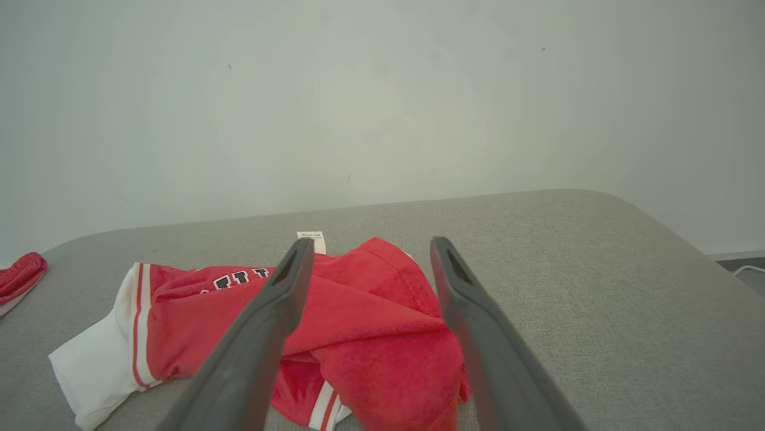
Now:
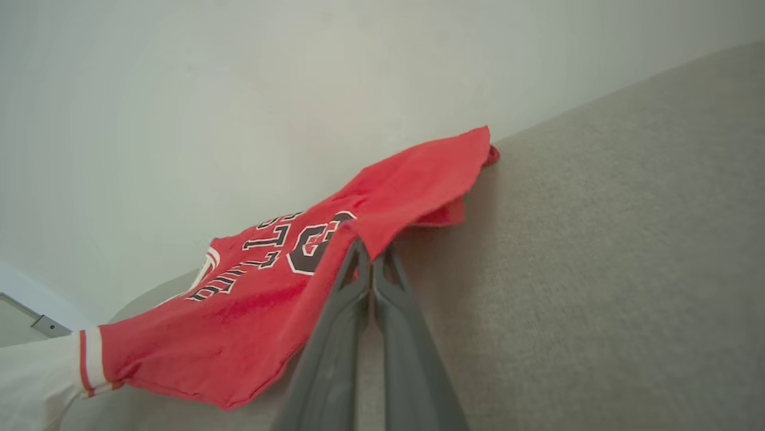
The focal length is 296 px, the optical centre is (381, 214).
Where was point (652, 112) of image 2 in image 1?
[534, 217]
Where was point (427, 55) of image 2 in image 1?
[418, 140]
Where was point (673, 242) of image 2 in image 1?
[523, 274]
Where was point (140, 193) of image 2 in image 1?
[137, 159]
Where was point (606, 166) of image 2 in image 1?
[505, 236]
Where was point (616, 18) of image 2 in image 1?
[536, 158]
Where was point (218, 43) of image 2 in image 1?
[275, 76]
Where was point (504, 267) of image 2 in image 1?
hidden
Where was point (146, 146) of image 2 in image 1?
[168, 124]
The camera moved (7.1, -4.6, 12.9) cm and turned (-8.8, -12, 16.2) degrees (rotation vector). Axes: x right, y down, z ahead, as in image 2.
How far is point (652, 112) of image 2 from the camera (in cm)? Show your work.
Same point in image 1: (534, 217)
Lens distortion: too large to triangulate
Depth by eye ≈ 19.9 cm
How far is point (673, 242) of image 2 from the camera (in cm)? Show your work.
Same point in image 1: (523, 274)
Lens distortion: too large to triangulate
Depth by eye ≈ 13.2 cm
